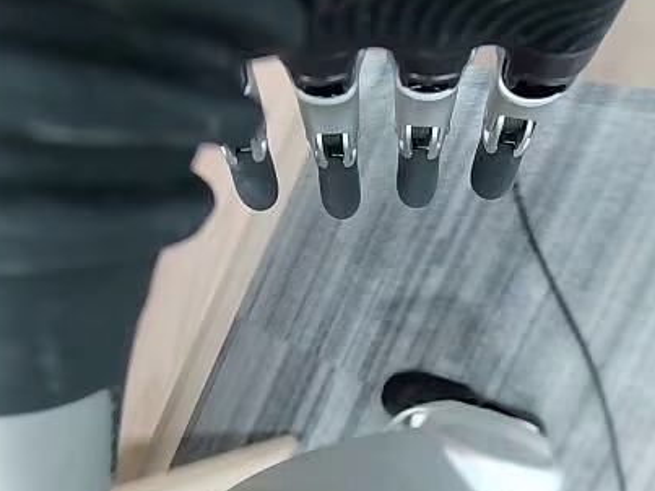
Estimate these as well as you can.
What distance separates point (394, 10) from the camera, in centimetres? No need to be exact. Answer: 8 cm.
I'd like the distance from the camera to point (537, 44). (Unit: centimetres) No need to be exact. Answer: 9 cm.
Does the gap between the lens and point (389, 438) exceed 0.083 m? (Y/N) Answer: Y.
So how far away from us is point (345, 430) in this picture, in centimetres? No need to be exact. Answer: 60 cm.
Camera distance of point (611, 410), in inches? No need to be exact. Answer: 21 in.
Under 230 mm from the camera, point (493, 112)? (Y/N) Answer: Y.
